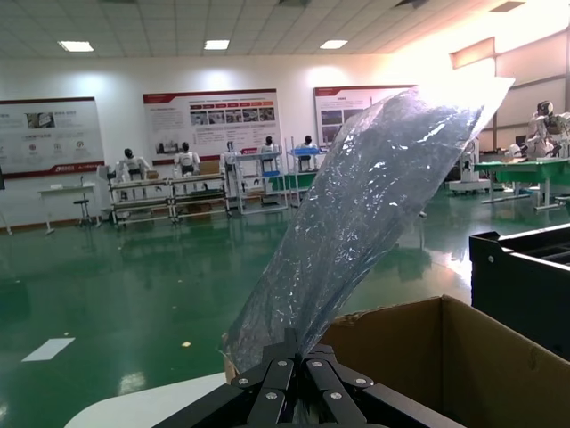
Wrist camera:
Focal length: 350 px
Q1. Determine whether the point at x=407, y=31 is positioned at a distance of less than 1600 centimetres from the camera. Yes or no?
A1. yes

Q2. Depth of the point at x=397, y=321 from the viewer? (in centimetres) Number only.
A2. 37.0

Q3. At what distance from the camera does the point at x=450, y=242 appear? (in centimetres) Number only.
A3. 363.5

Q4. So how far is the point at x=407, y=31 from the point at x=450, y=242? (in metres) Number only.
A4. 5.101

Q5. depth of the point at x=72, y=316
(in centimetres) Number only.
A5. 253.4

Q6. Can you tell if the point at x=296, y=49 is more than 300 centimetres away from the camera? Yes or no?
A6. yes

